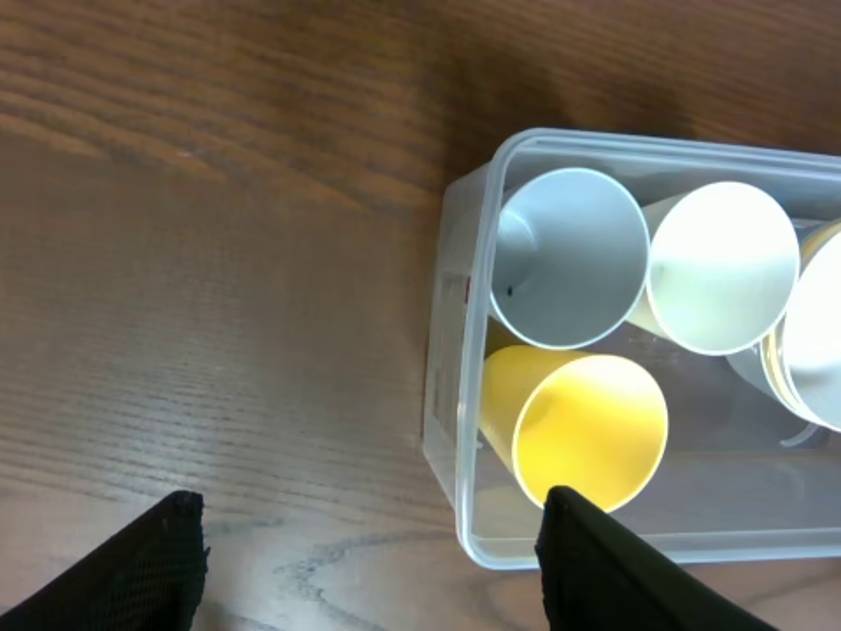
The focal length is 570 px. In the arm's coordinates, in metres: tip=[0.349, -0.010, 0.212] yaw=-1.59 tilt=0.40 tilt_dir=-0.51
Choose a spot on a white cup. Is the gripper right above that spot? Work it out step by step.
White cup: at (572, 239)
Spot straight below the gripper: (280, 332)
Offset right in the image ≈ 0.144 m
Offset up in the image ≈ 0.053 m
Image right, in the arm's axes = (cos(yaw), sin(yaw)) = (cos(-1.59), sin(-1.59)) = (-0.019, -1.000)
Image up, in the arm's axes = (-sin(yaw), cos(yaw)) = (1.000, -0.019)
Move = offset right * image right + offset up * image up = 0.144 * (-0.019, -1.000) + 0.053 * (1.000, -0.019) = (0.050, -0.145) m
New position = tip + move = (0.349, -0.010) + (0.050, -0.145) = (0.399, -0.155) m
Length of the move = sqrt(0.050^2 + (-0.145)^2) = 0.153 m
Lined up (within 0.02 m)? 0.153 >= 0.02, so no
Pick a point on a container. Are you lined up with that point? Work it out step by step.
Container: at (766, 489)
Spot straight below the gripper: (280, 332)
Offset right in the image ≈ 0.307 m
Offset up in the image ≈ -0.104 m
Image right, in the arm's axes = (cos(yaw), sin(yaw)) = (cos(-1.59), sin(-1.59)) = (-0.019, -1.000)
Image up, in the arm's axes = (-sin(yaw), cos(yaw)) = (1.000, -0.019)
Move = offset right * image right + offset up * image up = 0.307 * (-0.019, -1.000) + (-0.104) * (1.000, -0.019) = (-0.110, -0.305) m
New position = tip + move = (0.349, -0.010) + (-0.110, -0.305) = (0.239, -0.315) m
Length of the move = sqrt((-0.110)^2 + (-0.305)^2) = 0.324 m
Lined up (within 0.02 m)? 0.324 >= 0.02, so no
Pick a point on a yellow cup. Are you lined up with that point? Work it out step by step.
Yellow cup: at (572, 404)
Spot straight below the gripper: (280, 332)
Offset right in the image ≈ 0.153 m
Offset up in the image ≈ -0.035 m
Image right, in the arm's axes = (cos(yaw), sin(yaw)) = (cos(-1.59), sin(-1.59)) = (-0.019, -1.000)
Image up, in the arm's axes = (-sin(yaw), cos(yaw)) = (1.000, -0.019)
Move = offset right * image right + offset up * image up = 0.153 * (-0.019, -1.000) + (-0.035) * (1.000, -0.019) = (-0.038, -0.152) m
New position = tip + move = (0.349, -0.010) + (-0.038, -0.152) = (0.311, -0.162) m
Length of the move = sqrt((-0.038)^2 + (-0.152)^2) = 0.157 m
Lined up (within 0.02 m)? 0.157 >= 0.02, so no
